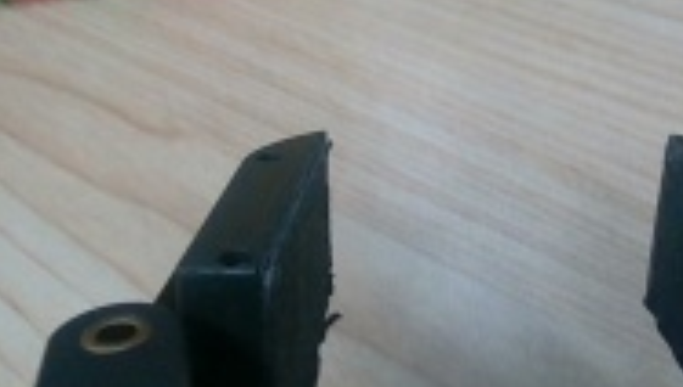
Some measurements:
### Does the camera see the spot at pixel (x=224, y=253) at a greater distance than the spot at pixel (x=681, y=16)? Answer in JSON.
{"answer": false}

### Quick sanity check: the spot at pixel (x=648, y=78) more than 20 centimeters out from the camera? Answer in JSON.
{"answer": false}

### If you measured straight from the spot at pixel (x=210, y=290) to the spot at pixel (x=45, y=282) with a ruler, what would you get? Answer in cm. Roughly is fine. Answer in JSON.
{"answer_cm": 9}

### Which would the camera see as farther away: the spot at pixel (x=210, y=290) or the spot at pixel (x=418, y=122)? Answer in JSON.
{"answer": "spot at pixel (x=418, y=122)"}

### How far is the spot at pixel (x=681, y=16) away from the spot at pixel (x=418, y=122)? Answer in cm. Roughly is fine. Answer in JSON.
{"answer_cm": 6}

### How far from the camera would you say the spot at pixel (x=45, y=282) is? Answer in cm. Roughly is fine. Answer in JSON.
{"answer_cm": 15}

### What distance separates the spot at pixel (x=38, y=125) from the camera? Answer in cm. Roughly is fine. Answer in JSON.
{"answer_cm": 17}

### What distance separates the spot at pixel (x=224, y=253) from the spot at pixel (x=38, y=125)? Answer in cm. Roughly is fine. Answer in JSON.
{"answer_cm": 11}

